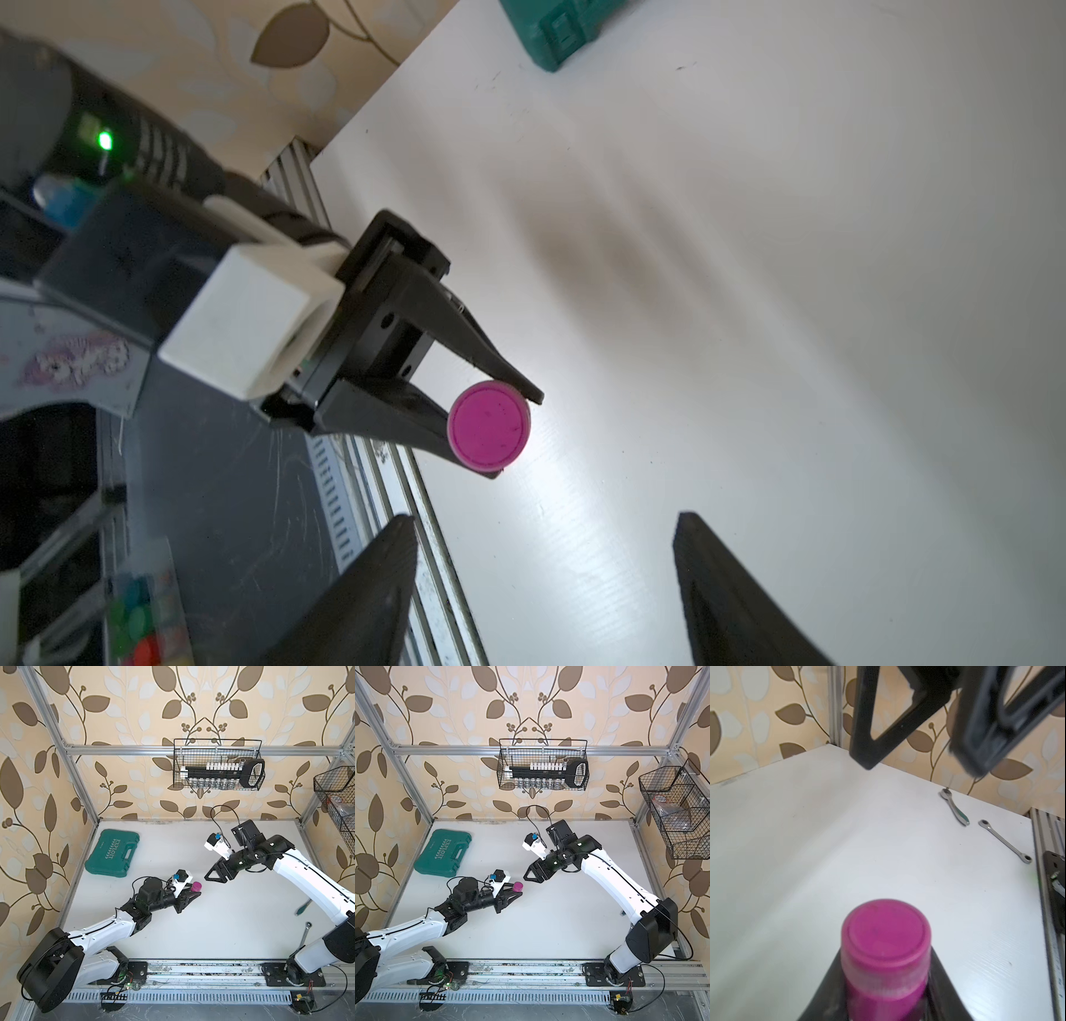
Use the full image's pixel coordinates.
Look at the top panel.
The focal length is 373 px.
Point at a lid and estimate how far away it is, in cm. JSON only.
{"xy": [489, 426], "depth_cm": 15.9}
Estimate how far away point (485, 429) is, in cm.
15.9
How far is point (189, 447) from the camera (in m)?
0.530
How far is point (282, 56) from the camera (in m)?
0.494
